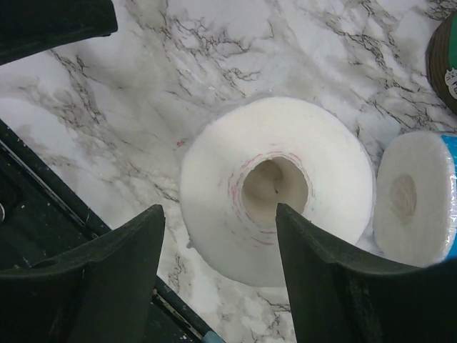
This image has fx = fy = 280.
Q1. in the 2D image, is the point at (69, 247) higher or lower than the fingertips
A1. Lower

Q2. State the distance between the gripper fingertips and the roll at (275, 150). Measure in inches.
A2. Around 1.8 in

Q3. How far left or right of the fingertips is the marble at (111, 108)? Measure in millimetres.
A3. Left by 112 mm

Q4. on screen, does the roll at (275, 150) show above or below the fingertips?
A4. Above

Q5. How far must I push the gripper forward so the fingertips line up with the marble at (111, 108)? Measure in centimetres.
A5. Around 15.0 cm

